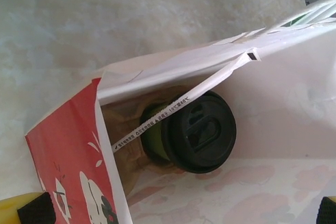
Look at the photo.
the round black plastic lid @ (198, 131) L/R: Right.
